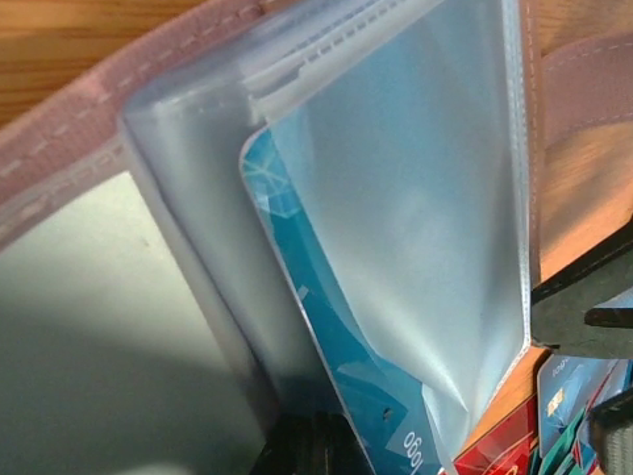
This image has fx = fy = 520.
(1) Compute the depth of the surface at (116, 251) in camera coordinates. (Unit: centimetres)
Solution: 6
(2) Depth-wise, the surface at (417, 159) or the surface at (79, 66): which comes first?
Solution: surface at (79, 66)
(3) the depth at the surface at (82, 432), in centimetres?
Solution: 6
